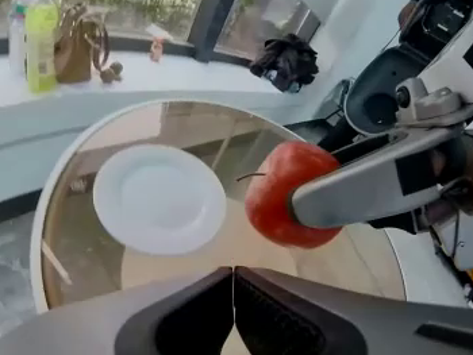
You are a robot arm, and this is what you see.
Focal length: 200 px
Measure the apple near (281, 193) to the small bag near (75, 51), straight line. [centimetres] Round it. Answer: About 54 centimetres, straight-line.
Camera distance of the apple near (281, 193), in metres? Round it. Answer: Around 0.12 metres.
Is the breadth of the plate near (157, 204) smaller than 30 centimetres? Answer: Yep.
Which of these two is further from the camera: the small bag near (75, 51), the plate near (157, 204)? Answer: The small bag sits farther back.
